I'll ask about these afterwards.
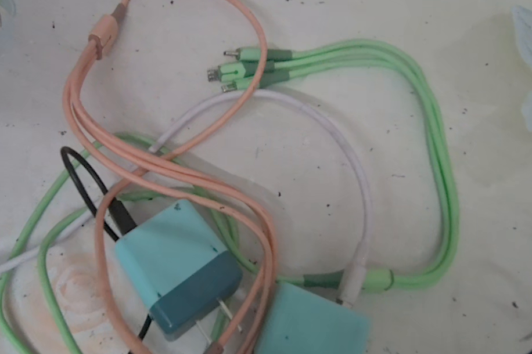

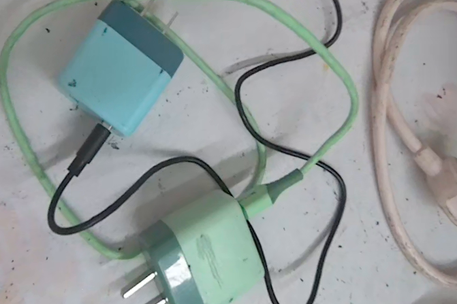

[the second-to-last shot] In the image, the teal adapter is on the left.
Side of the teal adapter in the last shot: left.
